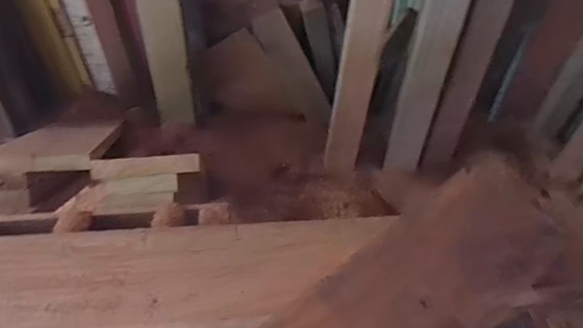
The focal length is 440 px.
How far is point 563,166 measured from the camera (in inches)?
66.24

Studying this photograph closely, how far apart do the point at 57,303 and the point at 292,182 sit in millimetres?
939

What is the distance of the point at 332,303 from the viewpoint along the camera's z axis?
1.899 feet

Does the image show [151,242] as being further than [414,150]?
No

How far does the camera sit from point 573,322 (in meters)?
1.33

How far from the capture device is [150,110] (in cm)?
132.2

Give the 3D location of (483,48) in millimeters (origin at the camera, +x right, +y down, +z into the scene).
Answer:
(549, -331, 1261)

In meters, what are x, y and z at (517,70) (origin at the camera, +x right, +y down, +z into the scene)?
(0.829, -0.343, 1.618)

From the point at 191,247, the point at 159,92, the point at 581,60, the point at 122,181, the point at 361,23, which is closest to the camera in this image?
the point at 191,247

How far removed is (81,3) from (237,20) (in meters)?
0.44

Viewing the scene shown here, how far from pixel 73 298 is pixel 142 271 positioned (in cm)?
9.8

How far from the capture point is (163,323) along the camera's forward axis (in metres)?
0.63

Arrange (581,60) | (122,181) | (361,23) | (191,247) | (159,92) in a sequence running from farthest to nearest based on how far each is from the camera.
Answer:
(581,60)
(159,92)
(361,23)
(122,181)
(191,247)

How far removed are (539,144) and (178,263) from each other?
152.6cm

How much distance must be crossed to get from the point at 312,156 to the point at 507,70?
81.8cm

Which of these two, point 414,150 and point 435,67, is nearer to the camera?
point 435,67

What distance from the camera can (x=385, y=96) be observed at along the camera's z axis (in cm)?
155.9

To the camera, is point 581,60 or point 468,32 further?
point 581,60

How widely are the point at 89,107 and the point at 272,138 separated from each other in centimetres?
59.5

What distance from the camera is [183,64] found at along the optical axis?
123.5 cm

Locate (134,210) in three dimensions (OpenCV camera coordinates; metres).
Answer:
(-0.279, 0.082, 0.776)

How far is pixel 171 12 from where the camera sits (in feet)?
3.70

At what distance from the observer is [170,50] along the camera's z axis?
120.1 cm
